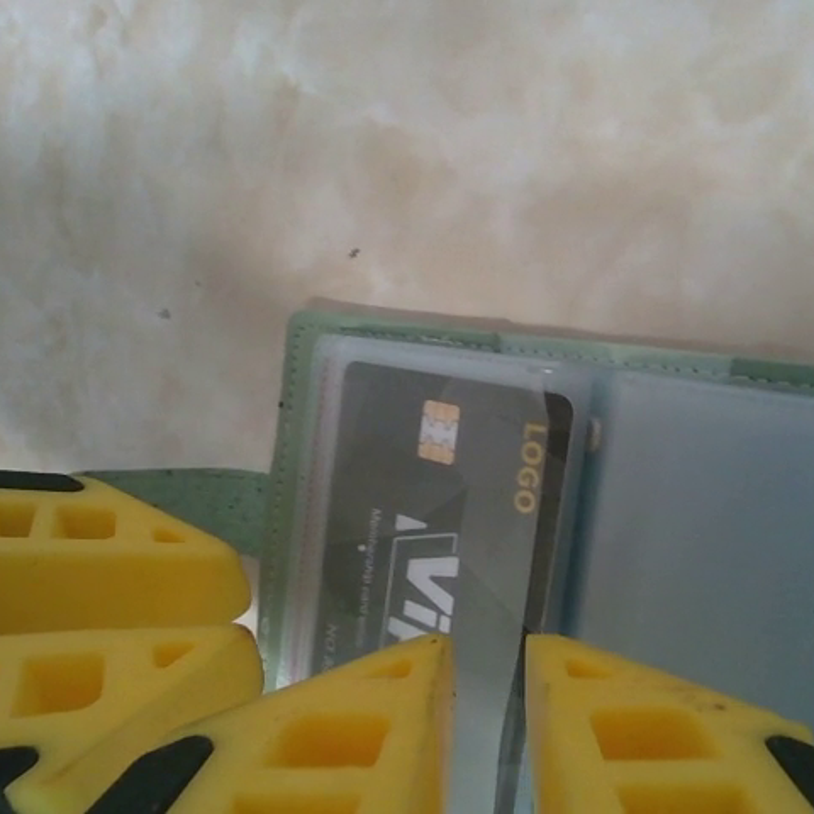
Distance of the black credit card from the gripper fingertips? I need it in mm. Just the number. 42
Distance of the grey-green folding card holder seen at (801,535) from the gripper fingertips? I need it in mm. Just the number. 47
